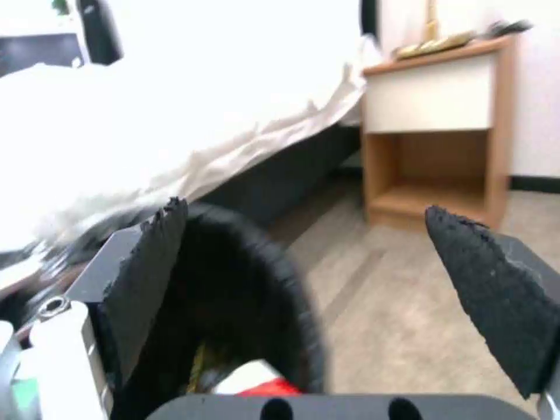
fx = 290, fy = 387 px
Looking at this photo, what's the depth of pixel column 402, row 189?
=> 1134 millimeters
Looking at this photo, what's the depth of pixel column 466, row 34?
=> 835 millimeters
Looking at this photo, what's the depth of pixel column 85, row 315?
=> 67 millimeters
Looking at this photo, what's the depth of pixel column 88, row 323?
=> 68 millimeters
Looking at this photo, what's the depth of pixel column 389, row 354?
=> 634 millimeters
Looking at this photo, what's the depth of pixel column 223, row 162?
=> 628 millimeters
